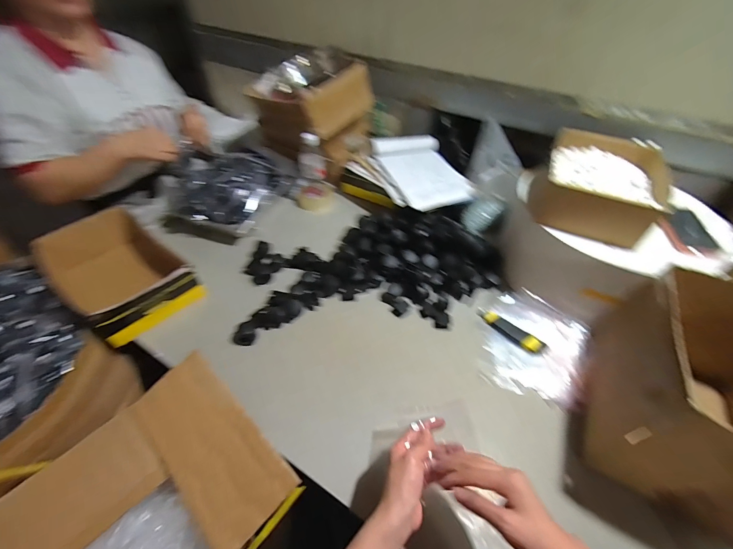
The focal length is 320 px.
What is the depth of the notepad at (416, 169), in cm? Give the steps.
Opposite edges: (370, 140), (472, 198)
Actual size ≈ 36.7 cm
Size in the image = √((472 - 370)² + (198 - 140)²) = 117 px
Distance = focal length · actual size / size in the image = 320 · 36.7 / 117 = 100.4 cm
